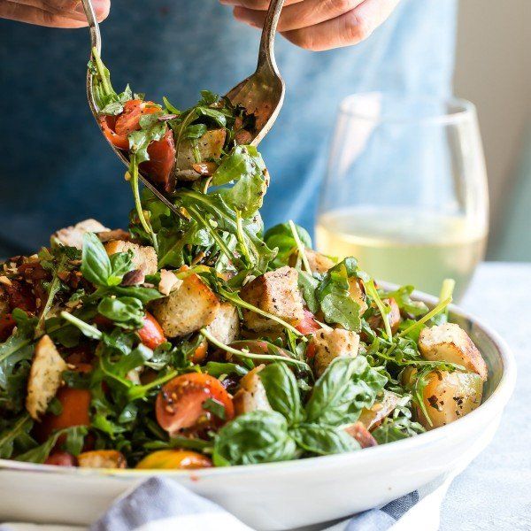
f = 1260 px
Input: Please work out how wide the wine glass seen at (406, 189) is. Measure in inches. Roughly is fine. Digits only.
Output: 4
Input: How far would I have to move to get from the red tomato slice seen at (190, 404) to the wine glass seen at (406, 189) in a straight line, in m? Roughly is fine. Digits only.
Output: 0.38
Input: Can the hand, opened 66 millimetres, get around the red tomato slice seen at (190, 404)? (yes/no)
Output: Yes.
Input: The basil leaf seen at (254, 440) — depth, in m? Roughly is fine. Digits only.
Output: 0.44
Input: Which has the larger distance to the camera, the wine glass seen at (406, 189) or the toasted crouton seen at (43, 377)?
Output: wine glass
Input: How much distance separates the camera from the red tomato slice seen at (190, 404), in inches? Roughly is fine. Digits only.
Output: 18
